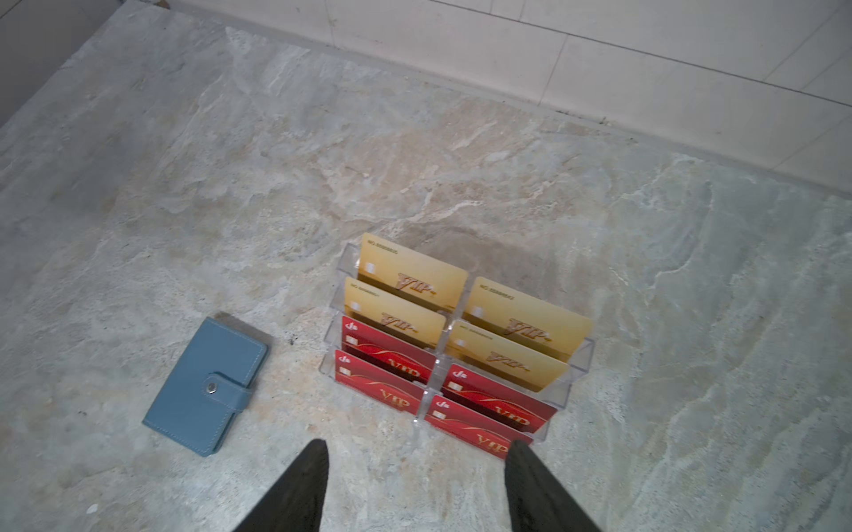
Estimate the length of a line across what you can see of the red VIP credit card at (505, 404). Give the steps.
Real size ≈ 8.5 cm
Edges: (446, 378), (545, 422)
Size in pixels = sqrt((545 - 446)^2 + (422 - 378)^2) = 108 px
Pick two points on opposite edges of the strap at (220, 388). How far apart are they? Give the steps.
Real size ≈ 4.7 cm
Edges: (204, 380), (247, 403)
Size in pixels = sqrt((247 - 204)^2 + (403 - 380)^2) = 49 px
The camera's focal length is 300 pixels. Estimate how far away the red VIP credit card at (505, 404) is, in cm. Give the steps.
Depth = focal length * real size / size in pixels = 300 * 8.5 / 108 = 23.6 cm
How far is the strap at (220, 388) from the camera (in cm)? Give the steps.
Depth = focal length * real size / size in pixels = 300 * 4.7 / 49 = 28.8 cm
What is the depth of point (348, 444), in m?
0.288
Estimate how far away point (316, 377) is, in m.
0.308
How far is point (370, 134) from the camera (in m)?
0.406
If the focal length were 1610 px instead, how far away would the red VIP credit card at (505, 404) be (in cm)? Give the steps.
Depth = focal length * real size / size in pixels = 1610 * 8.5 / 108 = 126.7 cm
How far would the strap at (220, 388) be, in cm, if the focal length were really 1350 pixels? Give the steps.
Depth = focal length * real size / size in pixels = 1350 * 4.7 / 49 = 129.5 cm
